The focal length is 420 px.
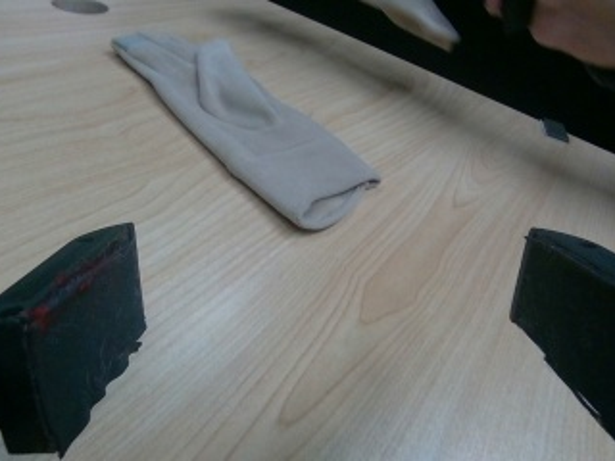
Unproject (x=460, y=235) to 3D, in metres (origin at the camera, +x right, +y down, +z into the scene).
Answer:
(0.090, 0.003, 0.251)

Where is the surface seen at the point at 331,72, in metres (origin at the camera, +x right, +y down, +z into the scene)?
(0.023, -0.154, 0.405)

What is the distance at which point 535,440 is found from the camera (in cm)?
16.1

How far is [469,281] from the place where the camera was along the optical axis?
0.726 feet

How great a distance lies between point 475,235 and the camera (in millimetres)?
255

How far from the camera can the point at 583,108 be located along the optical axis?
440 millimetres

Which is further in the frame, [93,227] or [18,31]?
[18,31]

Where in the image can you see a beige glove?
(252, 125)

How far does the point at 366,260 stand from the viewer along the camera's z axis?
21.4 cm

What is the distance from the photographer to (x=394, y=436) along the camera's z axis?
0.485 ft

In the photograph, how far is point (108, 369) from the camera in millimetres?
78

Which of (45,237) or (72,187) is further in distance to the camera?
(72,187)

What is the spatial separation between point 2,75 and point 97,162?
4.56 inches

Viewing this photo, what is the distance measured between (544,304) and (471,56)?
47.0cm

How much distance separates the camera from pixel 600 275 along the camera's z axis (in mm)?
73

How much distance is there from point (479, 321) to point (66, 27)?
0.385m

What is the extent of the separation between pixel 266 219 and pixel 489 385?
0.127 meters
